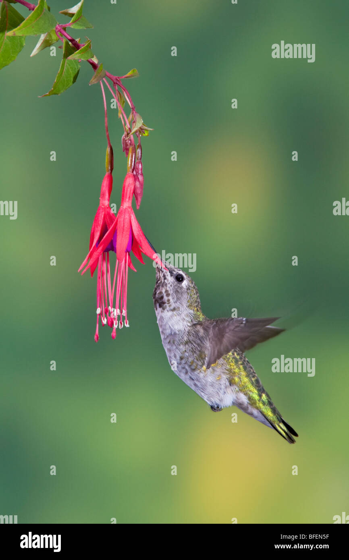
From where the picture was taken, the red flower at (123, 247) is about 29.1 cm away.
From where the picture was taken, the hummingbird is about 36.1 cm away.
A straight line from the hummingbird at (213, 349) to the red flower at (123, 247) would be 8.7 cm long.
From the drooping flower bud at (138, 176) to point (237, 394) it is 14.3 cm.
